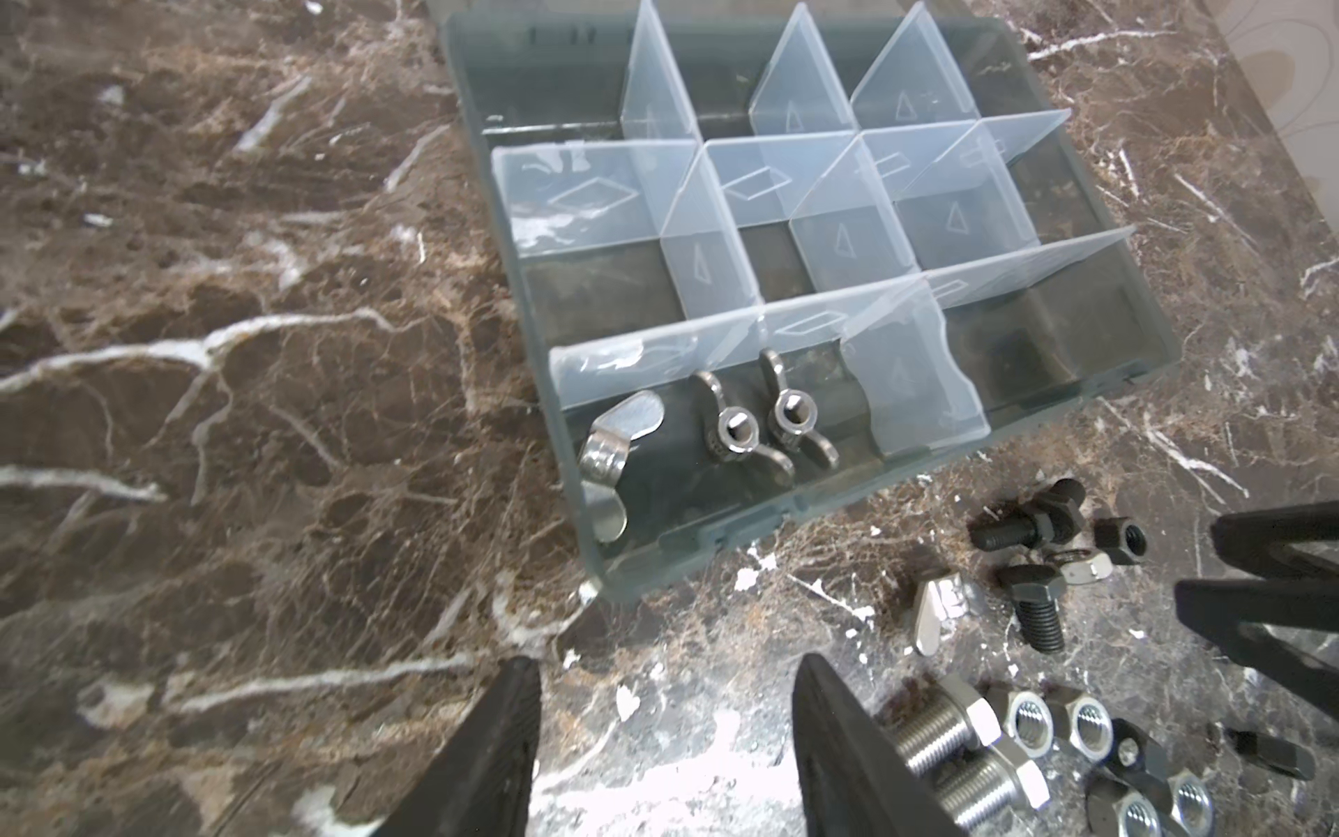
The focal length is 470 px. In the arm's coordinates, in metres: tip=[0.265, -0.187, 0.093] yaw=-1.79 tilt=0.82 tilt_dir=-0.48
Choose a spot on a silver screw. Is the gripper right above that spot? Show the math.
Silver screw: at (959, 722)
Going straight down, the gripper lands at: (601, 636)
Gap right in the picture ≈ 0.139 m
Gap up in the picture ≈ -0.031 m
Picture right, in the arm's axes = (cos(yaw), sin(yaw)) = (cos(-1.79), sin(-1.79)) = (-0.217, -0.976)
Picture up, in the arm's axes = (-sin(yaw), cos(yaw)) = (0.976, -0.217)
Move = gap right × picture right + gap up × picture up = 0.139 × (-0.217, -0.976) + (-0.031) × (0.976, -0.217) = (-0.060, -0.129) m
New position = tip + move = (0.265, -0.187) + (-0.060, -0.129) = (0.205, -0.316) m
Length of the move = √((-0.060)² + (-0.129)²) = 0.142 m
Lined up (within 0.02 m)? 0.142 ≥ 0.02, so no
